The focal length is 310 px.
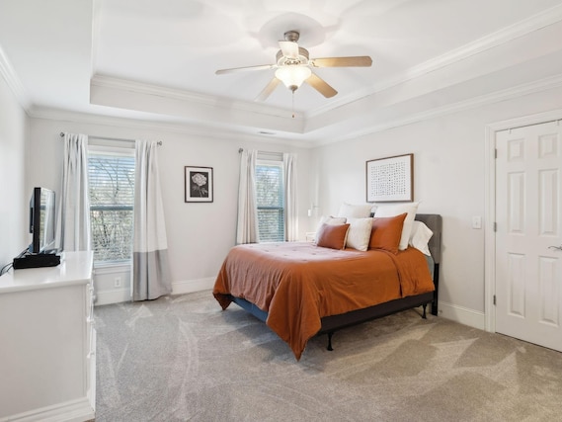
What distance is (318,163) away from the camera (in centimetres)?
558

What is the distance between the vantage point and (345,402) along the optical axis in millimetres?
2028

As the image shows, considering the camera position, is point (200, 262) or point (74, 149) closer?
point (74, 149)

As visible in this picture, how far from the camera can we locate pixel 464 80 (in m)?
2.89

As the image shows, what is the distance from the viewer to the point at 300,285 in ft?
8.25

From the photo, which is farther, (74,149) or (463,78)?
(74,149)

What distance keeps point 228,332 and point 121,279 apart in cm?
191

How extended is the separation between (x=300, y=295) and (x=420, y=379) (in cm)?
105

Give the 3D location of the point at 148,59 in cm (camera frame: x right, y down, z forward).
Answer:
(-128, -146, 301)

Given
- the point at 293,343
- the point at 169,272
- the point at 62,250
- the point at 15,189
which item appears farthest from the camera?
the point at 169,272

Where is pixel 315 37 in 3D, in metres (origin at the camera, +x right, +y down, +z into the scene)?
(0.29, -1.45, 2.63)

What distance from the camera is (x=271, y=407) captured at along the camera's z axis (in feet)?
6.50

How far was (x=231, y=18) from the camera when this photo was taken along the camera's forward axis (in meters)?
2.38

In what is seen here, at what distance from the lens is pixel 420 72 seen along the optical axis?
3.21 meters

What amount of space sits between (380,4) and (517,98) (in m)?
1.80

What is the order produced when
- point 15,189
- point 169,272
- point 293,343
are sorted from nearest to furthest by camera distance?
1. point 293,343
2. point 15,189
3. point 169,272

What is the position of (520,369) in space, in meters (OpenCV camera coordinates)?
(1.85, 1.22, 2.46)

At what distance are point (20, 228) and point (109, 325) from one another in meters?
1.36

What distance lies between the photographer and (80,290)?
1.82 meters

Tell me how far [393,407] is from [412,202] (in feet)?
8.63

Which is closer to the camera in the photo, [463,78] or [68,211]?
[463,78]

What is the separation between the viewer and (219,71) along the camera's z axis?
2.53 m

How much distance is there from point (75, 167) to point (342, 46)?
131 inches
